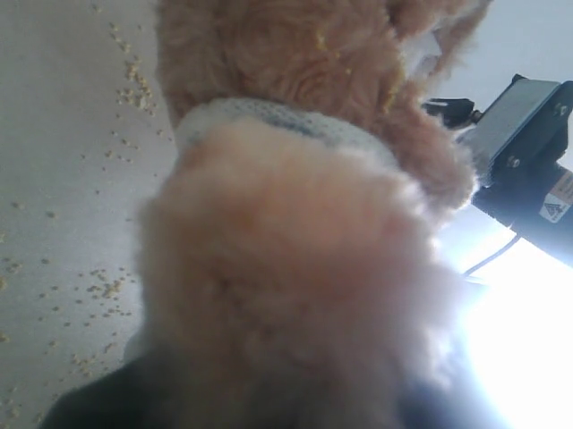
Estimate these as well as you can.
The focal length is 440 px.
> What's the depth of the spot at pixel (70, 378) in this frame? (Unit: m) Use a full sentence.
From the viewpoint of this photo, the spot at pixel (70, 378) is 0.187 m away.
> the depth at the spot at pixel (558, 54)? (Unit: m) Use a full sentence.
The spot at pixel (558, 54) is at a depth of 0.759 m.
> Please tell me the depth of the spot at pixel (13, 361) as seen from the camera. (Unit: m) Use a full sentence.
The z-distance from the camera to the spot at pixel (13, 361) is 0.160 m.
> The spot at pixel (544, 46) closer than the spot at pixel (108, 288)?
no
